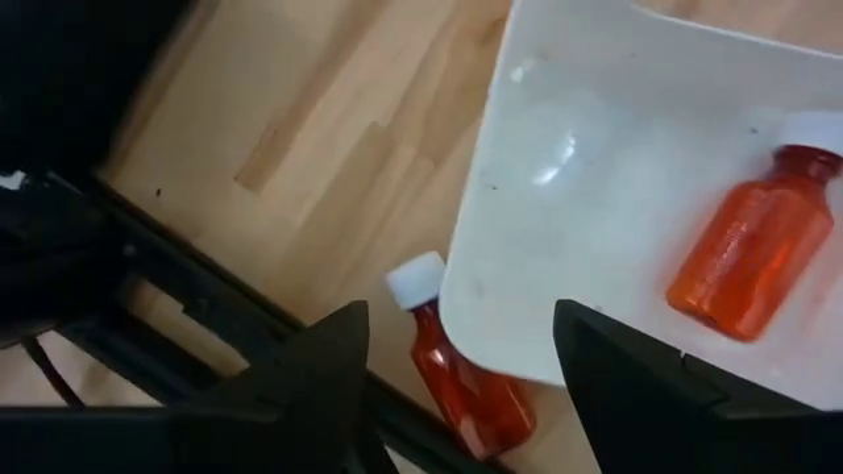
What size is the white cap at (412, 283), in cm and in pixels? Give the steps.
True span ≈ 3.0 cm
Endpoints: (392, 294), (444, 268)
Span in pixels = √((444 − 392)² + (294 − 268)²) = 58 px
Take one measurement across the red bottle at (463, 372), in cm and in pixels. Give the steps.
True span ≈ 11.0 cm
Endpoints: (399, 268), (510, 448)
Span in pixels = √((510 − 399)² + (448 − 268)²) = 211 px
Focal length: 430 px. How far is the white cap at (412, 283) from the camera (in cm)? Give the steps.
Depth = focal length × true span ÷ span in pixels = 430 × 3.0 ÷ 58 = 22.2 cm
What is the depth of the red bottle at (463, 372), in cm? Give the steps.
Depth = focal length × true span ÷ span in pixels = 430 × 11.0 ÷ 211 = 22.4 cm
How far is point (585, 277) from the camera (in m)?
0.224
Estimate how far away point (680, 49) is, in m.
0.202
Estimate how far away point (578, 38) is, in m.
0.205
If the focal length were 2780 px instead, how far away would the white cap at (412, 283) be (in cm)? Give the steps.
Depth = focal length × true span ÷ span in pixels = 2780 × 3.0 ÷ 58 = 143.8 cm
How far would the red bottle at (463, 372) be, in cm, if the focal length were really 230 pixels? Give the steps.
Depth = focal length × true span ÷ span in pixels = 230 × 11.0 ÷ 211 = 12.0 cm
